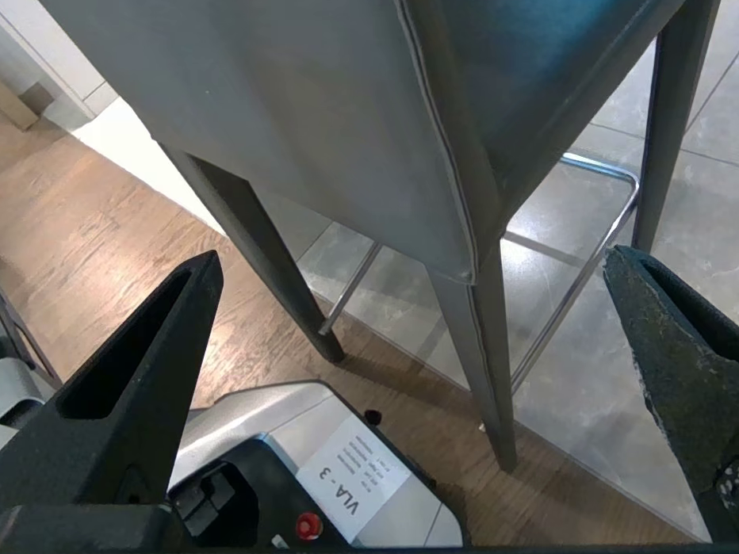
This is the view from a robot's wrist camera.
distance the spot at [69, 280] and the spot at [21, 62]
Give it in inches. about 35.1 inches
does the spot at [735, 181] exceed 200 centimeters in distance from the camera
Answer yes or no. no
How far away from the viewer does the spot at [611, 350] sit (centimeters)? about 79.2 centimeters
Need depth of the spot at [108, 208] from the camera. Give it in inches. about 56.1 inches
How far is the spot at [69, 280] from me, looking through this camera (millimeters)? about 1339 millimeters
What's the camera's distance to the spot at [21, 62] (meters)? about 1.699 meters
